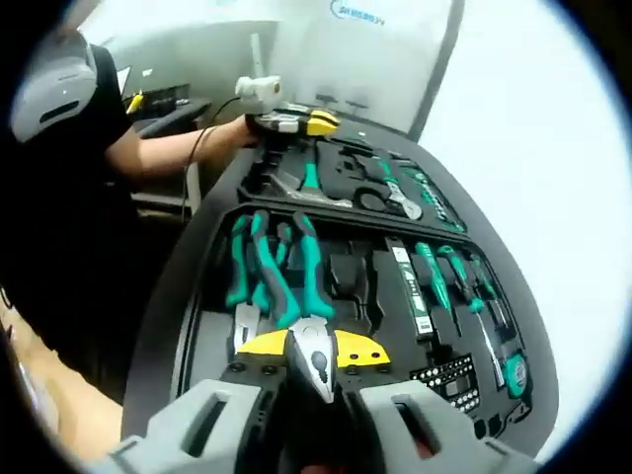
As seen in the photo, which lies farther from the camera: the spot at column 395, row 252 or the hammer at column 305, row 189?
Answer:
hammer at column 305, row 189
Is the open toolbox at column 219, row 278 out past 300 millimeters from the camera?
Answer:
Nope
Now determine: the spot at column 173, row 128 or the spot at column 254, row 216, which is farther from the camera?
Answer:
spot at column 173, row 128
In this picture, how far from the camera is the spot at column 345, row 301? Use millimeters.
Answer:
173
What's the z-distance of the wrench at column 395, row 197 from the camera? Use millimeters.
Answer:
296
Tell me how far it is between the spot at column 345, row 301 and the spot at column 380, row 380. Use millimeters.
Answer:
112
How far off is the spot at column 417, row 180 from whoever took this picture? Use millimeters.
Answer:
382
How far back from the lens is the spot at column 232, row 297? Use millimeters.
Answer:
142
